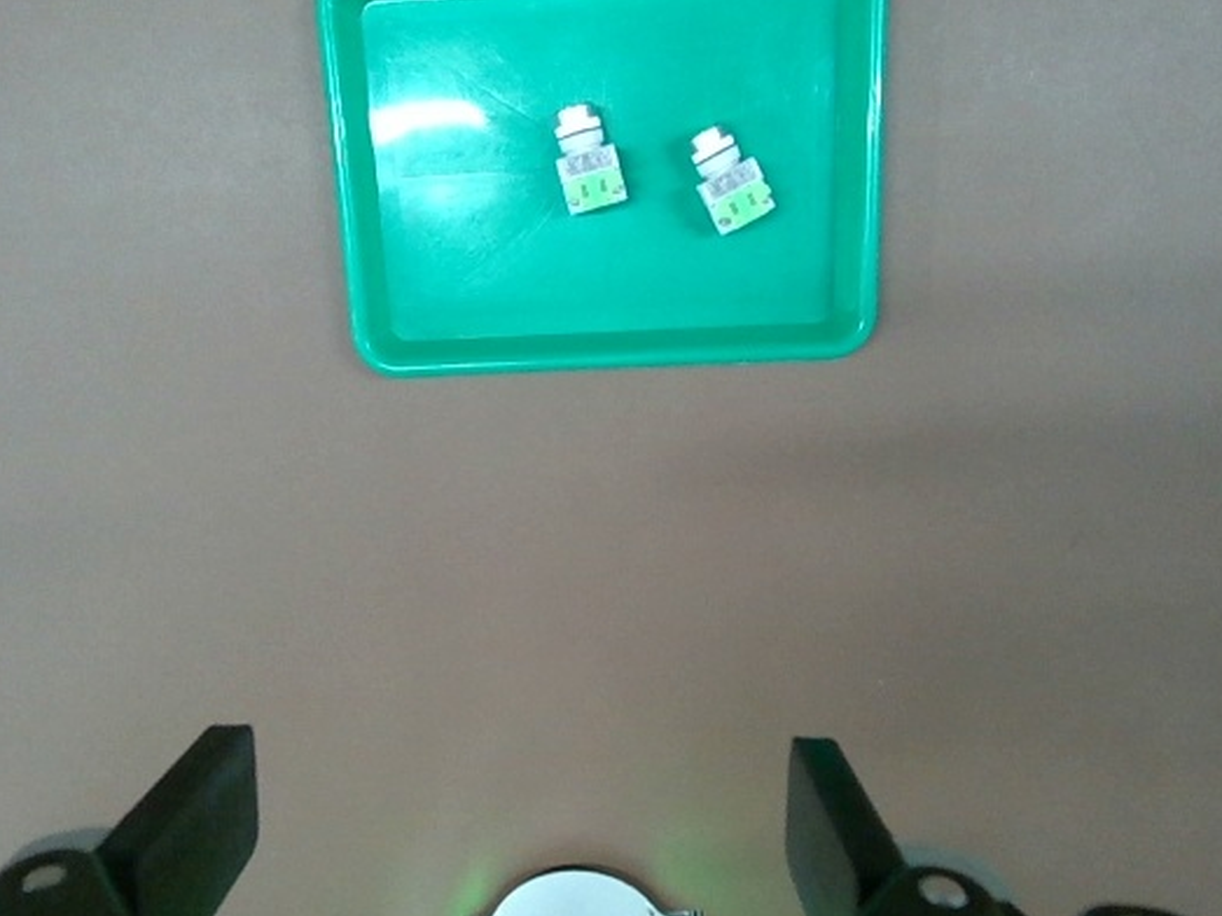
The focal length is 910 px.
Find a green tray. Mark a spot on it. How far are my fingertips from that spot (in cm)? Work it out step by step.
Where the fingertips would meet: pixel (523, 789), depth: about 16.4 cm
Green tray: pixel (746, 33), depth: about 55.7 cm
Ahead = object depth - fingertip depth = 55.7 - 16.4 = 39.3 cm
Right of the fingertips: about 11.3 cm
Down from the fingertips: about -31.7 cm
Straight-line distance = sqrt(ahead^2 + right^2 + down^2) = sqrt(39.3^2 + 11.3^2 + (-31.7)^2) = 51.7 cm
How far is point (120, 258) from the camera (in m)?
0.599
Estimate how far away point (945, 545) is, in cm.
64.5
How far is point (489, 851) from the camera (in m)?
0.719
